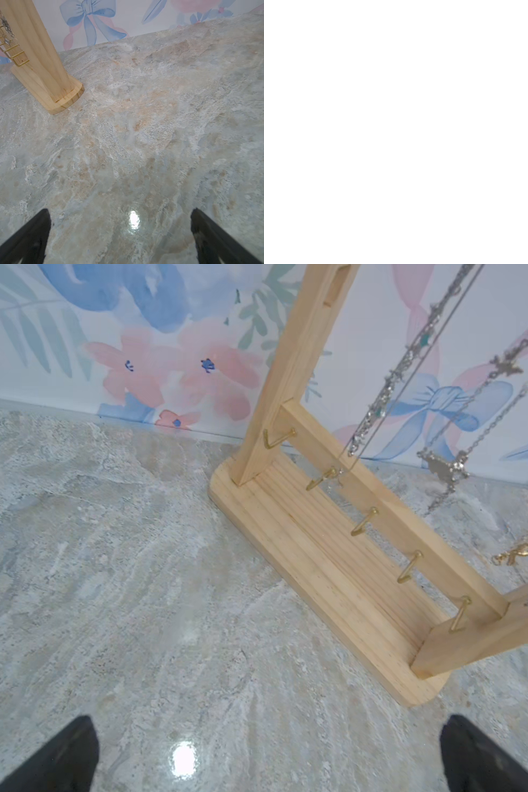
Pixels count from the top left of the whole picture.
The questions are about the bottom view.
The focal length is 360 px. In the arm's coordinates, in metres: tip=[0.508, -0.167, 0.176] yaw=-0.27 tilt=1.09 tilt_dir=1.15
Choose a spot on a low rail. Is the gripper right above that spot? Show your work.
Low rail: pixel (388, 501)
Spot straight below the gripper: (201, 762)
Error right in the image ≈ 0.100 m
Error up in the image ≈ 0.138 m
Image right, in the arm's axes = (cos(yaw), sin(yaw)) = (cos(-0.27), sin(-0.27)) = (0.964, -0.267)
Image up, in the arm's axes = (-sin(yaw), cos(yaw)) = (0.267, 0.964)
Move = error right × image right + error up × image up = 0.100 × (0.964, -0.267) + 0.138 × (0.267, 0.964) = (0.133, 0.106) m
Target = tip + move = (0.508, -0.167) + (0.133, 0.106) = (0.641, -0.061) m
Distance to move = √(0.133² + 0.106²) = 0.170 m
Lined up (within 0.02 m)? 0.170 ≥ 0.02, so no
